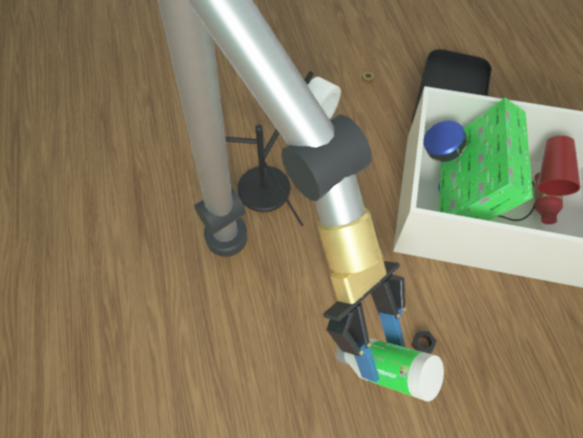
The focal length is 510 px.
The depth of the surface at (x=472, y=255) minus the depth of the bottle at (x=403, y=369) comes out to 41 cm.
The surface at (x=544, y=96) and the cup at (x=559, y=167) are 34 cm apart.
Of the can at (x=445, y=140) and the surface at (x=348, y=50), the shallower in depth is the can at (x=445, y=140).
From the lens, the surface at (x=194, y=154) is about 76 cm away.
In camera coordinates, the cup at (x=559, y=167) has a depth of 100 cm.
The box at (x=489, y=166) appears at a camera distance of 95 cm.
